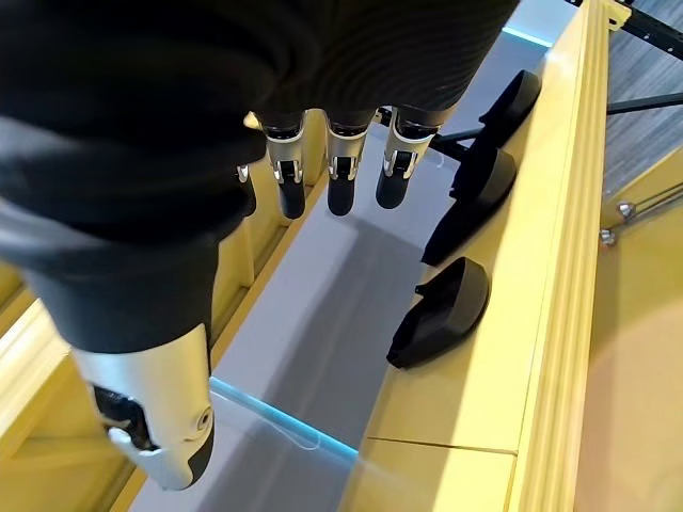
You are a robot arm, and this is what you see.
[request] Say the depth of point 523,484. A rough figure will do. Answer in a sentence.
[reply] Point 523,484 sits about 17 cm away.
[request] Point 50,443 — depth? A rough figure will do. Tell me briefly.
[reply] Roughly 24 cm from the viewpoint.
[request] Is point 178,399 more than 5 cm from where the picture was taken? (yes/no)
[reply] yes
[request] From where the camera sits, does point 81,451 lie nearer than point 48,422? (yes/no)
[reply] no
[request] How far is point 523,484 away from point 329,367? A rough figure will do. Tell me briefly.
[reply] About 77 cm, straight-line.
